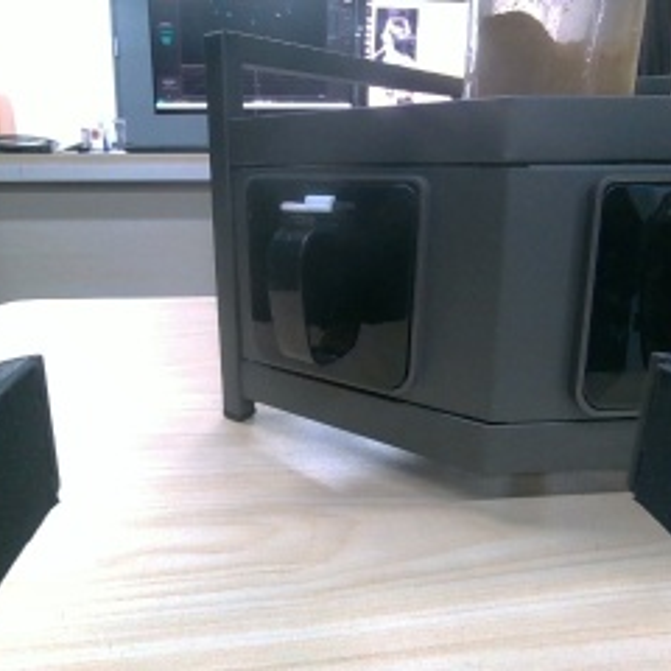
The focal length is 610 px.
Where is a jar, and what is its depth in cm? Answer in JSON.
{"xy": [554, 48], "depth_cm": 27.1}
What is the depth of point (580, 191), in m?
0.22
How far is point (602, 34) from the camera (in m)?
0.27
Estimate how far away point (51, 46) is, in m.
3.57
